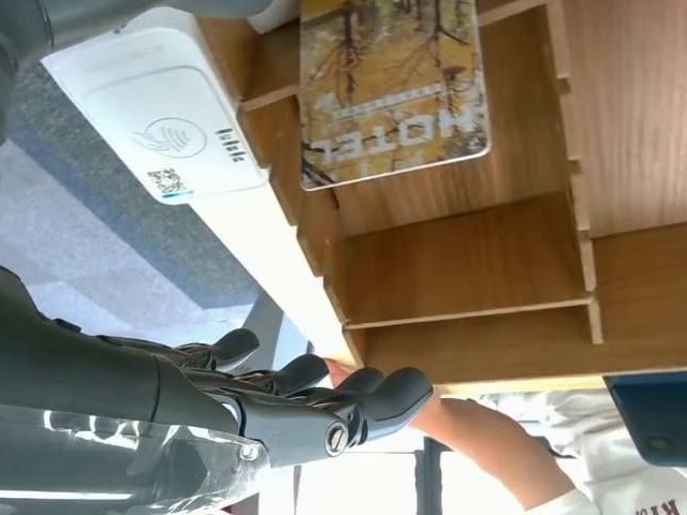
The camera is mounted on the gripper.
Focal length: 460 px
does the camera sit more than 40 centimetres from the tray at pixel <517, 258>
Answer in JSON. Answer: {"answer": false}
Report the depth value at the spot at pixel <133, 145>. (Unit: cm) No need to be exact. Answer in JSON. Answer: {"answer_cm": 24}
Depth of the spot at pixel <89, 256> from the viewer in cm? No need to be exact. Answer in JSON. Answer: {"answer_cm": 164}
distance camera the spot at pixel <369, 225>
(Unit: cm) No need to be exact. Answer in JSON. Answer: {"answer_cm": 23}
